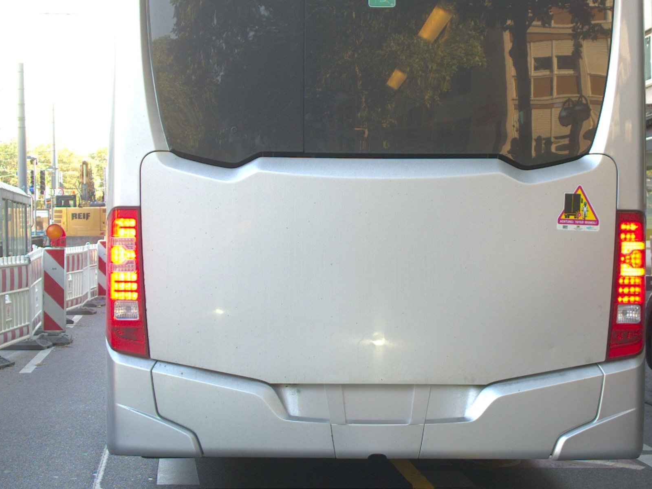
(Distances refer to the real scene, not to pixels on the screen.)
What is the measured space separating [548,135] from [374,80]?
815 mm

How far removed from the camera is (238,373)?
630 cm

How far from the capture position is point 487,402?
6303 mm

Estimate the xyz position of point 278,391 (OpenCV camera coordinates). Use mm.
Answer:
(-213, 660, 6292)

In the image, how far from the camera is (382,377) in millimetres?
6267

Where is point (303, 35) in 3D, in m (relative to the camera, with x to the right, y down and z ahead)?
(-0.10, -0.93, 6.27)

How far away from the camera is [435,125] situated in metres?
6.24

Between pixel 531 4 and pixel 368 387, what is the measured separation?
6.12 feet

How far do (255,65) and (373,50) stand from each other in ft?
1.76

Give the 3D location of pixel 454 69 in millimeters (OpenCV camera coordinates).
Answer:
(573, -773, 6241)

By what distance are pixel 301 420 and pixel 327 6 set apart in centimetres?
185

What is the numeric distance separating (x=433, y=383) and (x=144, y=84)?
1.86 m

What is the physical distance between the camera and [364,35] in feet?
20.7

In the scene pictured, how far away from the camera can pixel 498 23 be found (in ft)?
20.6

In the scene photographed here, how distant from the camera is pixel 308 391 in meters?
6.35

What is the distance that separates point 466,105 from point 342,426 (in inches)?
60.3

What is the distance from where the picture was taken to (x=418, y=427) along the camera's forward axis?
632cm

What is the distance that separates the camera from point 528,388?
249 inches
